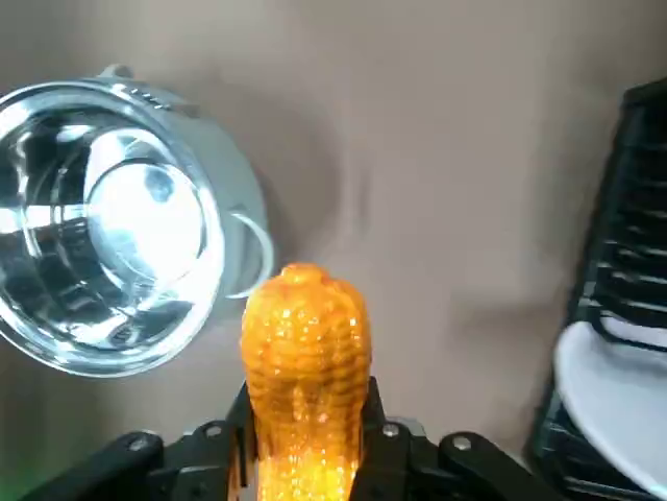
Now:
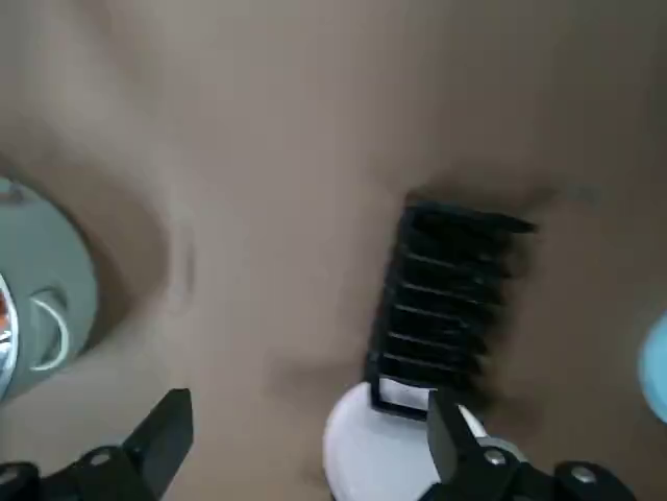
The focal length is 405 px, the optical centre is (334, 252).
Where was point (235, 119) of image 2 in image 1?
[418, 20]
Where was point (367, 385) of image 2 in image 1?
[586, 324]
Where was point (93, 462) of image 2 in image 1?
on the gripper
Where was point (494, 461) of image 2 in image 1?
on the gripper
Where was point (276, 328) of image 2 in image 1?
[461, 264]
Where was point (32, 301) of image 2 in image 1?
[234, 216]
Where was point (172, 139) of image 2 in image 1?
[346, 49]
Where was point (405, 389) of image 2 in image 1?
[634, 326]
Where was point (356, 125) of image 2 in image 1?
[565, 13]
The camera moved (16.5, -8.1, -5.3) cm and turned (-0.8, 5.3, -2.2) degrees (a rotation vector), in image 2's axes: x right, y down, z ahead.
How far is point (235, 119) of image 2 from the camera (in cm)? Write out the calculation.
Same point in image 1: (418, 20)
Lens distortion: small
With the camera's turn undone = (418, 20) rotated by (0.8, -5.3, 2.2) degrees = (389, 19)
Parallax in x = 389 - 235 = 154 px
Pixels from centre = 389 - 334 = 55 px
Depth = (focal length · move right - pixels from centre · move ahead) / parallax = (405 · 16.5 - 55 · (-5.3)) / 154 = (6682.5 - (-291.5)) / 154 = 6974 / 154 = 45.3 cm
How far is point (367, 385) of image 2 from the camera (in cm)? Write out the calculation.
Same point in image 1: (586, 324)
Lens distortion: small
With the camera's turn undone = (586, 324) rotated by (0.8, -5.3, 2.2) degrees = (534, 323)
Parallax in x = 534 - 367 = 167 px
Pixels from centre = 534 - 334 = 200 px
Depth = (focal length · move right - pixels from centre · move ahead) / parallax = (405 · 16.5 - 200 · (-5.3)) / 167 = (6682.5 - (-1060)) / 167 = 7742.5 / 167 = 46.4 cm
